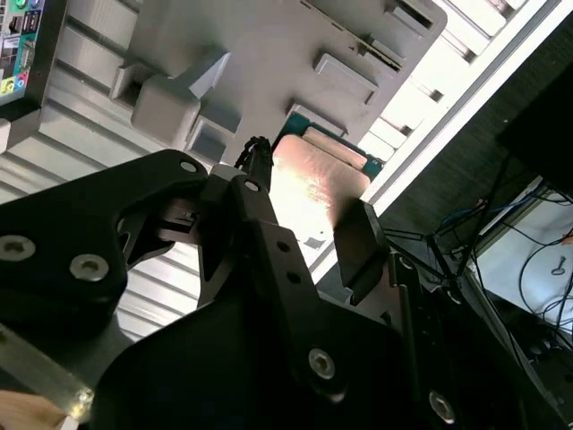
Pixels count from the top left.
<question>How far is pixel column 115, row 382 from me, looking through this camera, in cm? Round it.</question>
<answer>5 cm</answer>
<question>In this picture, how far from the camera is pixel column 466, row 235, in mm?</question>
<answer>1316 mm</answer>
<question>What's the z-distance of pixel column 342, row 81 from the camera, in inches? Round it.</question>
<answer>12 in</answer>
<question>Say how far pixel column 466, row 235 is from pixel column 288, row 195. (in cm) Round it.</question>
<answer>135 cm</answer>
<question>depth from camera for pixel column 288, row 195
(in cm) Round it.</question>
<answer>15 cm</answer>
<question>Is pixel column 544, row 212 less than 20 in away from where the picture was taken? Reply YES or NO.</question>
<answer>NO</answer>
